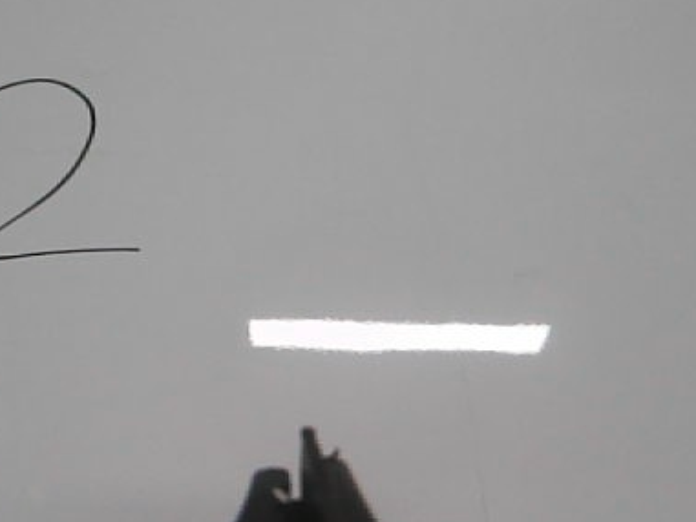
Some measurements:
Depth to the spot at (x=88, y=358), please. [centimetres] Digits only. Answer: 36.6
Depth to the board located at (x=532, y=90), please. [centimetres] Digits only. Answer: 38.7
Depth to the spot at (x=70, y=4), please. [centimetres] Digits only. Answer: 38.9
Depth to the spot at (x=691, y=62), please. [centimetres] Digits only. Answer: 38.9
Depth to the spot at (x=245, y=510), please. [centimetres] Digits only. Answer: 9.7
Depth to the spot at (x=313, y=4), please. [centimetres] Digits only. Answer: 39.1
